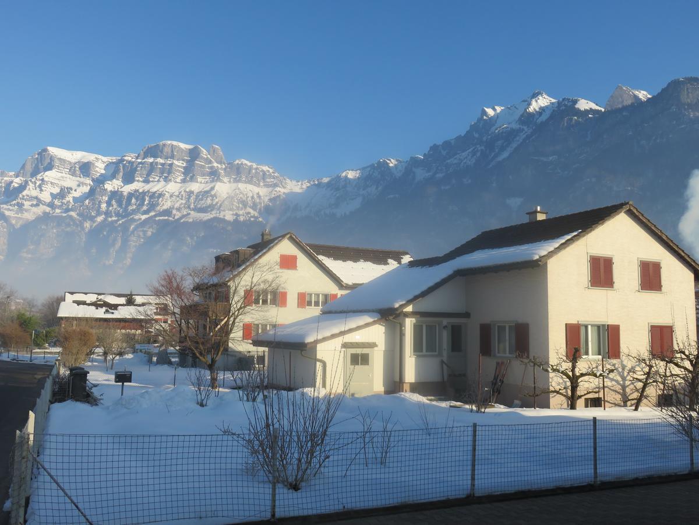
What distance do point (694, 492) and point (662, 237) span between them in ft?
57.0

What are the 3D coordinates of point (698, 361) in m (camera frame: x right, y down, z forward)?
(8.88, 2.51, 16.17)

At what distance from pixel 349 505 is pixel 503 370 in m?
15.4

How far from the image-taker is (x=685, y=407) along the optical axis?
1114 centimetres

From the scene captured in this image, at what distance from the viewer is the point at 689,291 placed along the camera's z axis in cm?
2594

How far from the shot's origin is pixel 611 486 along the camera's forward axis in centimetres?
987

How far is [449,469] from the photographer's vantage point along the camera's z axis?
10336mm

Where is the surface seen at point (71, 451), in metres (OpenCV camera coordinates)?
(-4.97, 3.38, 11.36)

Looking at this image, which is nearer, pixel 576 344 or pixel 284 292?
pixel 576 344

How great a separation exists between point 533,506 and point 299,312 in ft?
120

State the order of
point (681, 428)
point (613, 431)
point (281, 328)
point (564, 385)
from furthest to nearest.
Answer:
1. point (281, 328)
2. point (564, 385)
3. point (613, 431)
4. point (681, 428)

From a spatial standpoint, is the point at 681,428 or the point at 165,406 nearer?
the point at 681,428

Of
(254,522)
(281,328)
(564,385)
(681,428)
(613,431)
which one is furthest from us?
(281,328)

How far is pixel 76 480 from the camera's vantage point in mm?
8992

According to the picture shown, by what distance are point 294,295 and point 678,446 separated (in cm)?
3341

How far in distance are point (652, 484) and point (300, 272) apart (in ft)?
117

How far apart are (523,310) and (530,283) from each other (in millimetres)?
978

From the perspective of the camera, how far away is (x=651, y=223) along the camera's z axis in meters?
24.6

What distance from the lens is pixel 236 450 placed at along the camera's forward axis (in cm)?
1147

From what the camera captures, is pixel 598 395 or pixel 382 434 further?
pixel 598 395

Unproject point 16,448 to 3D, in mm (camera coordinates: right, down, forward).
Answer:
(-3598, 2005, 6863)

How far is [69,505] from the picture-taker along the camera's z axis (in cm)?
807

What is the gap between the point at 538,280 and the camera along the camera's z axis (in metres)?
22.1
